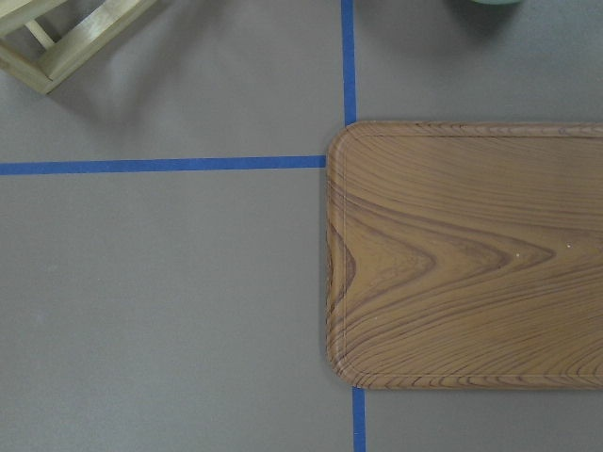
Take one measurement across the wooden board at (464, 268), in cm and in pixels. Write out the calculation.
Actual span ≈ 21.2 cm
Edge pixels: (464, 124), (464, 387)
Apparent span = 387 - 124 = 263 px
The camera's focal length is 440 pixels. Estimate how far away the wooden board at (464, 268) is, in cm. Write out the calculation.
Distance from the camera = focal length × actual span / apparent span = 440 × 21.2 / 263 = 35.5 cm
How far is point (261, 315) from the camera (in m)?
0.363
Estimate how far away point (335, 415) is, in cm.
35.9
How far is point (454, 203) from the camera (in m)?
0.355
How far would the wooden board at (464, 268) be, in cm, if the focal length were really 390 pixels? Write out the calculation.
Distance from the camera = focal length × actual span / apparent span = 390 × 21.2 / 263 = 31.4 cm
